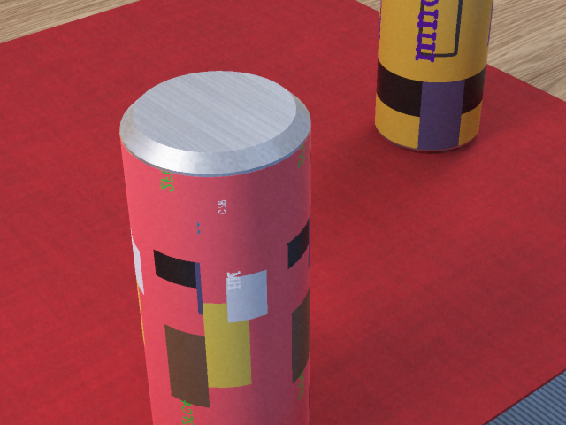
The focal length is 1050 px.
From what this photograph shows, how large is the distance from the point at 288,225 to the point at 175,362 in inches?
2.28

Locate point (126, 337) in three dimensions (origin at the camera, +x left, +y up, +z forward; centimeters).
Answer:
(6.2, -4.9, 41.2)

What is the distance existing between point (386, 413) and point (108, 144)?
0.736ft

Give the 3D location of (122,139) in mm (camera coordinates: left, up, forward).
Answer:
(43, 20, 284)

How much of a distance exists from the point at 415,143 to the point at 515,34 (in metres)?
0.159

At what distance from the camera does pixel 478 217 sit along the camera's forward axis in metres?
0.476

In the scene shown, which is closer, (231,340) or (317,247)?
(231,340)

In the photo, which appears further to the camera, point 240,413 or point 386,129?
point 386,129

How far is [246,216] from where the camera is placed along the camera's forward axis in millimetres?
280

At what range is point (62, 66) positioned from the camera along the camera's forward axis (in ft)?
1.969

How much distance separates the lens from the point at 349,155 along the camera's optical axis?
520mm

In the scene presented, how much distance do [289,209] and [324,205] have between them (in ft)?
0.648

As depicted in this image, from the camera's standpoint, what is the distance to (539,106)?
55.8 centimetres

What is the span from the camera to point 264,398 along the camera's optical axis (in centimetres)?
32.1

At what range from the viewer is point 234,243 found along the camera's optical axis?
0.284 meters

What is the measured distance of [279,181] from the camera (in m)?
0.279

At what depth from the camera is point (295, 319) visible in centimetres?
31.4

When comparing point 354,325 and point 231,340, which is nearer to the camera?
point 231,340

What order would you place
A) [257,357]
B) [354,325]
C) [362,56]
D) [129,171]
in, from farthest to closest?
[362,56] → [354,325] → [257,357] → [129,171]

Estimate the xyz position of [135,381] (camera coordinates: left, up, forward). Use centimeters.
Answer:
(5.5, -6.3, 39.3)

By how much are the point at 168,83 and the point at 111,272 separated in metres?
0.162

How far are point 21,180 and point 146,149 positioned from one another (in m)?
0.245

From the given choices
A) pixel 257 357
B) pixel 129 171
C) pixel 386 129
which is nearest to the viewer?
pixel 129 171
